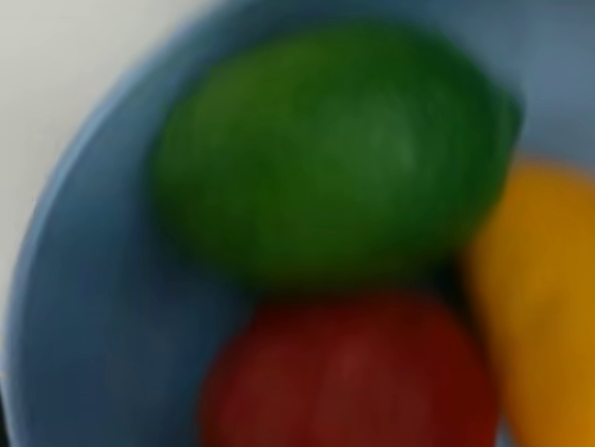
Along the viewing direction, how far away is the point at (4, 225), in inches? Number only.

10.9

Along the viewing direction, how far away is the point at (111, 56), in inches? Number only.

11.3

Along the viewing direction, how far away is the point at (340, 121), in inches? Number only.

6.7

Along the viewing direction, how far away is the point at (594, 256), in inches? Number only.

7.3

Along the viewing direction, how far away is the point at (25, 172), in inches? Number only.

11.0

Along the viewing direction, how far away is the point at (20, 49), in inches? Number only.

11.4

